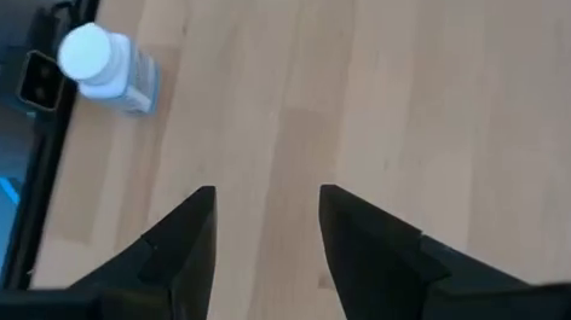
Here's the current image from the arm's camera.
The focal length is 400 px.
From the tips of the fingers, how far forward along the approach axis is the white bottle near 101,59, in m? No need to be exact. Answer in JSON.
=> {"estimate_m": 0.17}
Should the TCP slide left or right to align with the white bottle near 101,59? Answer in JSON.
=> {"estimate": "left"}
